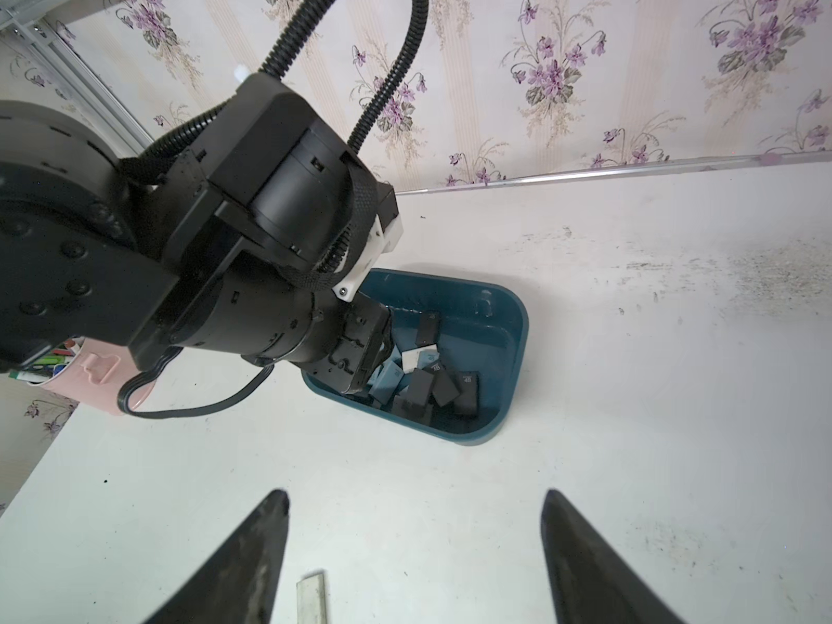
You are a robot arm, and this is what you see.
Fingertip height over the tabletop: 11 inches.
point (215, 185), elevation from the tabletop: 13 inches.
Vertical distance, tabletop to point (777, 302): 0 inches.
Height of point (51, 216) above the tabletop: 14 inches.
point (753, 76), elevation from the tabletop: 3 inches.
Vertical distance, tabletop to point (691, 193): 0 inches.
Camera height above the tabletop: 15 inches.
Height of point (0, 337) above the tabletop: 13 inches.
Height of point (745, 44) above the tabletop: 5 inches.
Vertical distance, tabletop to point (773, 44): 4 inches.
